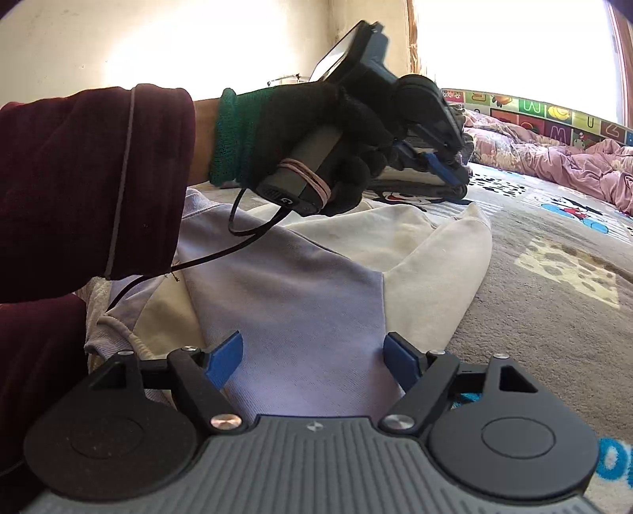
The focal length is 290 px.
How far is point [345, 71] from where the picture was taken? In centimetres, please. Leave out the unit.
16.5

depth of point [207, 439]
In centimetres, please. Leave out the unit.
5.0

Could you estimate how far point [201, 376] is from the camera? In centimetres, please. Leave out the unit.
7.4

